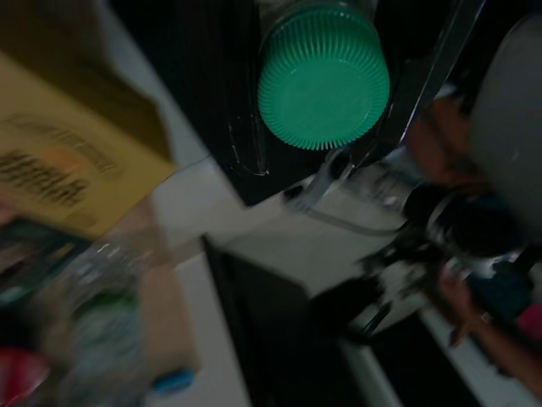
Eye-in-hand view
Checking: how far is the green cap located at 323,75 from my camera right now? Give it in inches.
~2.5 inches
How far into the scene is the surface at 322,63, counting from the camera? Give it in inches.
~2.5 inches
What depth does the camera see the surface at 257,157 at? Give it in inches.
~3.3 inches
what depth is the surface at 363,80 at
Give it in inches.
~2.6 inches
